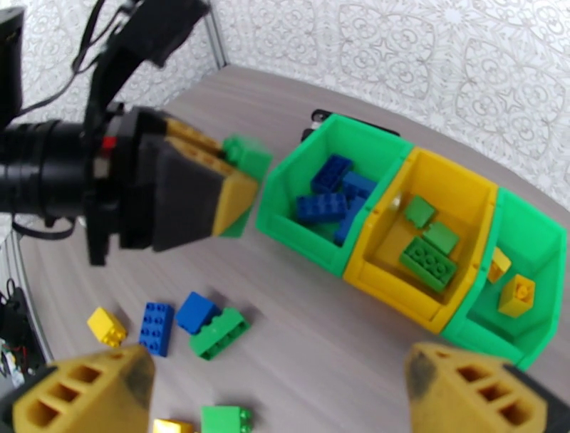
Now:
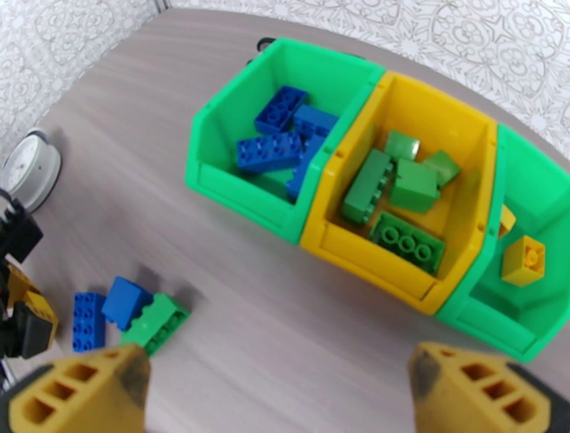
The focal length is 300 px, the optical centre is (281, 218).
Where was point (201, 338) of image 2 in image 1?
[257, 346]
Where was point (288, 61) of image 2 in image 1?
[338, 134]
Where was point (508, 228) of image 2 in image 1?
[504, 270]
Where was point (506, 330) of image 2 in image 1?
[498, 347]
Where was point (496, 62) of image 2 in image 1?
[508, 130]
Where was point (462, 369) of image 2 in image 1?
on the gripper
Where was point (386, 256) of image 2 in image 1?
[405, 286]
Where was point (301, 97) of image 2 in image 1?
[347, 164]
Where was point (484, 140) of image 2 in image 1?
[485, 201]
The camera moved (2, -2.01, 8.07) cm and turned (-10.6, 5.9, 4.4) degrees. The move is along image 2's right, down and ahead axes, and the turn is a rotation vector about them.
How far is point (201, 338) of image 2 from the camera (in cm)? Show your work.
In image 1: (257, 346)
Lens distortion: too large to triangulate
Depth by eye ~ 23.4 cm
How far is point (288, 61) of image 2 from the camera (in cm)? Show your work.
In image 1: (338, 134)
Lens distortion: too large to triangulate
Depth by eye ~ 29.2 cm
